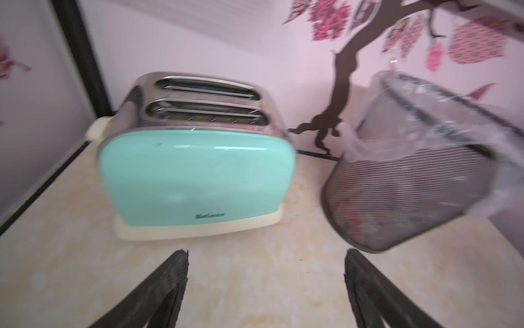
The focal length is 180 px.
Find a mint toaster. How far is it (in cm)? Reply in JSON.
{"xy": [195, 175], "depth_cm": 22.5}
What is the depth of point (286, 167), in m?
0.26
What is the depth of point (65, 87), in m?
0.38
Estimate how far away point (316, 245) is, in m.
0.36
